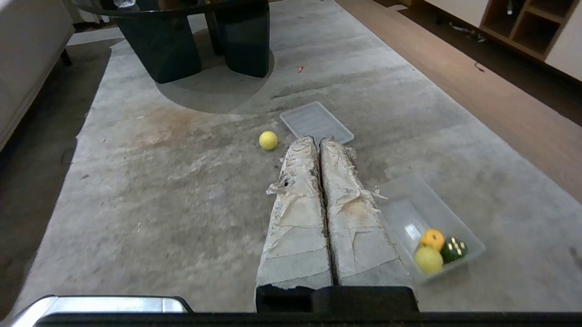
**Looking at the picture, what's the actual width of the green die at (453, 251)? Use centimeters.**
6.2 centimeters.

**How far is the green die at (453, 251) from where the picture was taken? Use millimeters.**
704 millimeters.

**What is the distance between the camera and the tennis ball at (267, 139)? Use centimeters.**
101.7 centimeters.

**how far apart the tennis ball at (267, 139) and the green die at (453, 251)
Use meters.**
0.642 meters.

